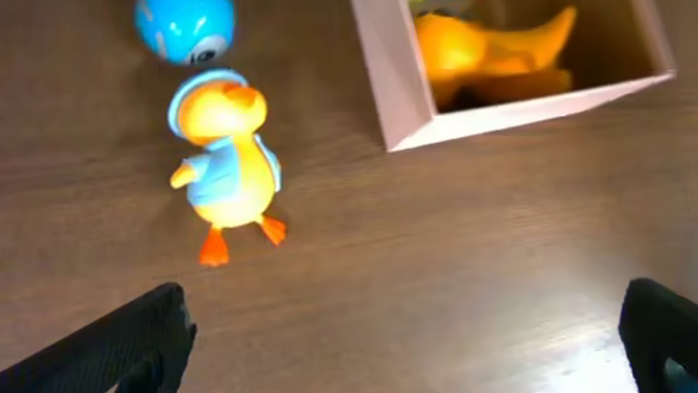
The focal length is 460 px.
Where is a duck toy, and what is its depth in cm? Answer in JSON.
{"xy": [231, 176], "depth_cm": 27.0}
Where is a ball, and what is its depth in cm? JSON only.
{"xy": [183, 6], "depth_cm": 27.8}
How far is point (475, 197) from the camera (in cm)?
36.7
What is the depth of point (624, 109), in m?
0.426
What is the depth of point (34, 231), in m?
0.281
